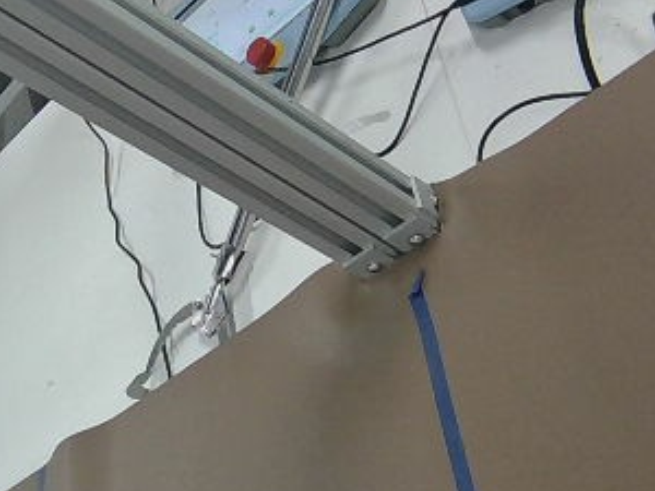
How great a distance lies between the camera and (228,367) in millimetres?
709

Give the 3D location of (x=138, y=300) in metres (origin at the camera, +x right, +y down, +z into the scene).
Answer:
(-0.195, 0.056, 1.029)

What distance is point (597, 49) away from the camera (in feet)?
2.42

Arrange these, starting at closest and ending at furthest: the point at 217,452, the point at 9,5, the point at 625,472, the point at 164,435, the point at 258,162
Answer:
the point at 9,5
the point at 625,472
the point at 258,162
the point at 217,452
the point at 164,435

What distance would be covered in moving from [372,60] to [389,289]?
1.130ft

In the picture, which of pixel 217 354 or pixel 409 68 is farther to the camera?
pixel 409 68

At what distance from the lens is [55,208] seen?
1258 mm

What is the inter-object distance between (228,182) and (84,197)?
0.70 meters

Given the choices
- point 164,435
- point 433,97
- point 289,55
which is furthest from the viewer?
point 289,55

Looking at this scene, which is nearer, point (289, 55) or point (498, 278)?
point (498, 278)

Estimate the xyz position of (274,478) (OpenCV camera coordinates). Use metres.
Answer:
(-0.033, 0.147, 0.632)

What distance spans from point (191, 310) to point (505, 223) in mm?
425

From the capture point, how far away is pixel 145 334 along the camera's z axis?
1.00 metres

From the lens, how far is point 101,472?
2.502 ft

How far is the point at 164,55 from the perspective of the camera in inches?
18.91

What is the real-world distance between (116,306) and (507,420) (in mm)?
612

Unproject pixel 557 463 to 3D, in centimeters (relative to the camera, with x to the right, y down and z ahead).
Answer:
(11.0, 10.5, 50.3)

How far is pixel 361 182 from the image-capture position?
1.883ft

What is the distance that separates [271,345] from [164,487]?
0.430 ft

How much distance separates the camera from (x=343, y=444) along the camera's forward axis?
605 millimetres

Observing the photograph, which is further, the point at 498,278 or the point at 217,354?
the point at 217,354

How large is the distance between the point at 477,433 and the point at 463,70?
369mm

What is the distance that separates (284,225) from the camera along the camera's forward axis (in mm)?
591
